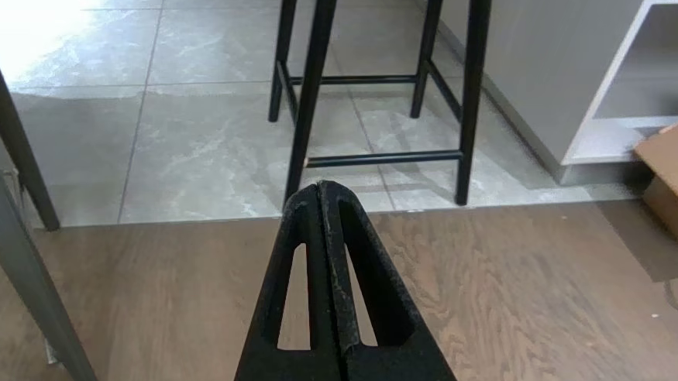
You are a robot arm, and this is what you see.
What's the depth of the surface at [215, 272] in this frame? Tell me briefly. It's about 95.4 centimetres away.
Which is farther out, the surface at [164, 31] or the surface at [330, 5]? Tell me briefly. The surface at [164, 31] is deeper.
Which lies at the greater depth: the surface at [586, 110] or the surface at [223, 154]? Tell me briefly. The surface at [223, 154], I'd say.
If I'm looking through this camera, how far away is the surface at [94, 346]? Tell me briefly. Roughly 80.4 centimetres from the viewpoint.
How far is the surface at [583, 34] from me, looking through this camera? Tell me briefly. That's 108.3 centimetres.
